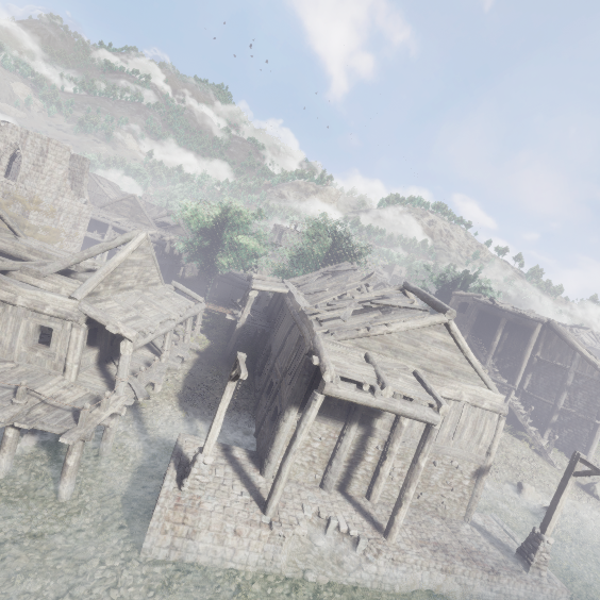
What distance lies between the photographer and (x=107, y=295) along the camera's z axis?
49.5 ft

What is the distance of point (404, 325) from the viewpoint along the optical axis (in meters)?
13.6

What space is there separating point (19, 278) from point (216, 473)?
1249 centimetres

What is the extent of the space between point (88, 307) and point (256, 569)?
1091 cm

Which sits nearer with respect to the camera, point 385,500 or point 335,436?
point 335,436

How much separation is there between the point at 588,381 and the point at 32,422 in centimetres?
3306

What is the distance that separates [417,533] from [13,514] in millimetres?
13899

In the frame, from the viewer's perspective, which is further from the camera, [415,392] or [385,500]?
[385,500]

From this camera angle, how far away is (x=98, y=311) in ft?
42.9

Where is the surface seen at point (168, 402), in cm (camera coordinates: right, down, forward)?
(-683, 532, 1765)

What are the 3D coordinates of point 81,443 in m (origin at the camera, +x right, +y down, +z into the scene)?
(-7.17, 4.69, 11.11)

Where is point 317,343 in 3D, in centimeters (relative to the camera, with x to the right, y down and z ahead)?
(65, 161, 1285)

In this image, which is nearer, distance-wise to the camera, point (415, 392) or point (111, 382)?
point (415, 392)

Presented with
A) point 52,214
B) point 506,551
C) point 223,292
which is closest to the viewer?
point 506,551

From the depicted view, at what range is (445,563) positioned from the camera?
40.8 feet

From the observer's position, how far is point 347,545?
1226 cm

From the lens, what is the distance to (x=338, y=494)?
46.6 ft

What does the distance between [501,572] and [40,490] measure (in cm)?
1661

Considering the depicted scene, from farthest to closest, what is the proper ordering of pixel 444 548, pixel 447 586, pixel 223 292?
pixel 223 292 → pixel 444 548 → pixel 447 586

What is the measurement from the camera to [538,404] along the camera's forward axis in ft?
88.6

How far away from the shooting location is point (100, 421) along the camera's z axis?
11.6m

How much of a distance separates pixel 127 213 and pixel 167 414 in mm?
32679

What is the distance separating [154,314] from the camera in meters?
16.4
